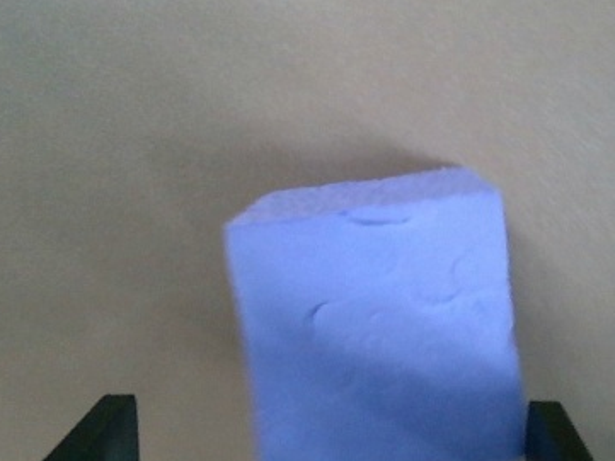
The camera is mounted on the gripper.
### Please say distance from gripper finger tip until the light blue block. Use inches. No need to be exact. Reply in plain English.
The gap is 2 inches.

